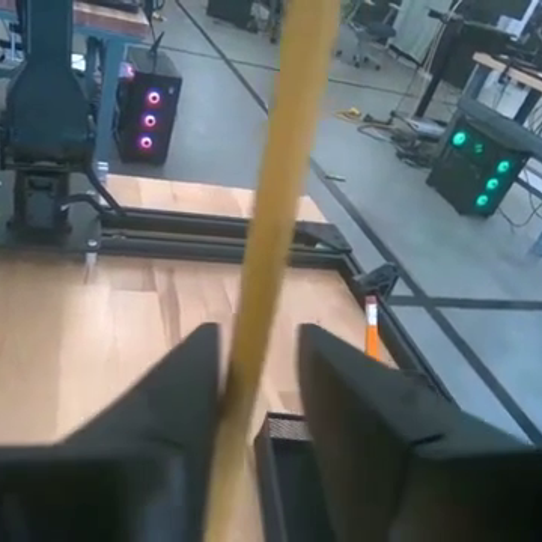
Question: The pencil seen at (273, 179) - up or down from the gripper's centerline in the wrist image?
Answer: up

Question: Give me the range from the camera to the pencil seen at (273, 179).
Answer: 74 mm

